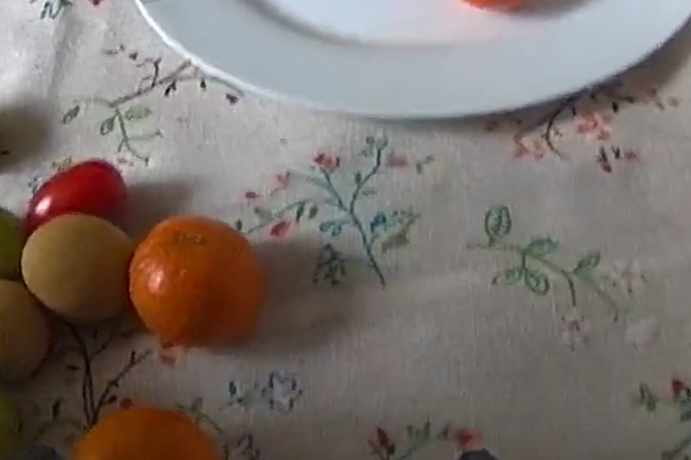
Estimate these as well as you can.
If the aim is to nudge the brown round fruit at (84,266) so it ends up further from the large tangerine at (195,277), should the gripper contact the brown round fruit at (84,266) on its right or left side from the camera's perspective?
a: right b: left
a
Starting at the large tangerine at (195,277) in the picture, which direction, left or right, leads horizontally to the brown round fruit at (84,266)?
a: left b: right
a
